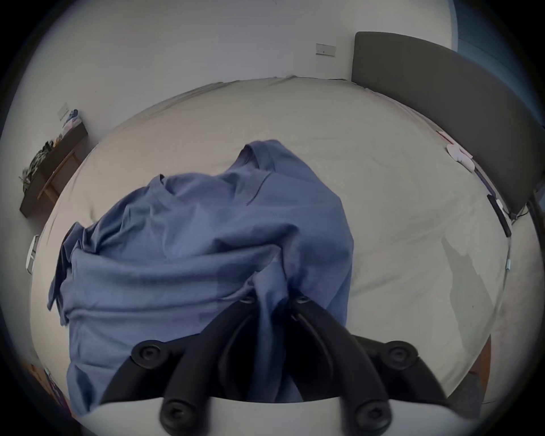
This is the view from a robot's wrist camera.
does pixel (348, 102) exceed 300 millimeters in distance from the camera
Yes.
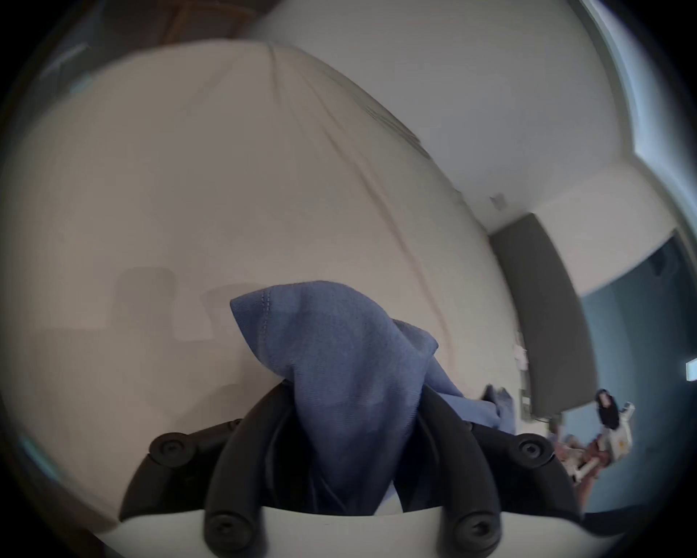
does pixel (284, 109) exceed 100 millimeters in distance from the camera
Yes.
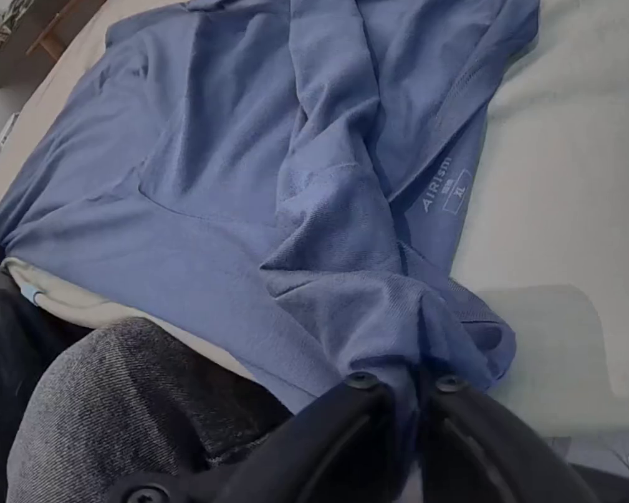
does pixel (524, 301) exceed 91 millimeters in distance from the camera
Yes.
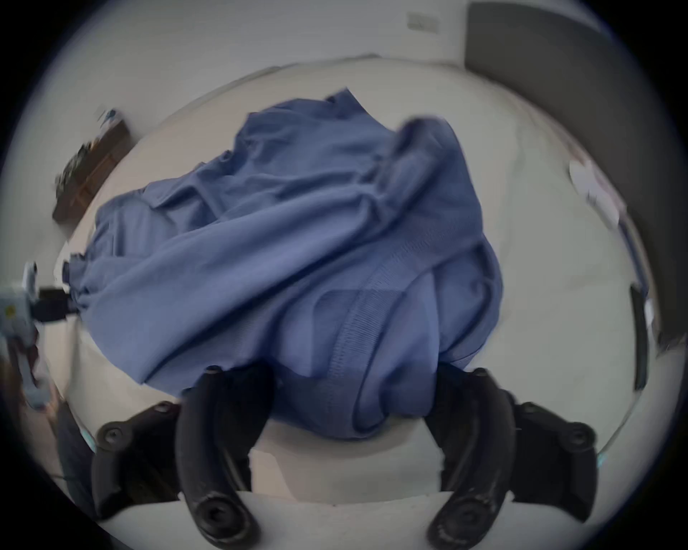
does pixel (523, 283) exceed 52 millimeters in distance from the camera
Yes.
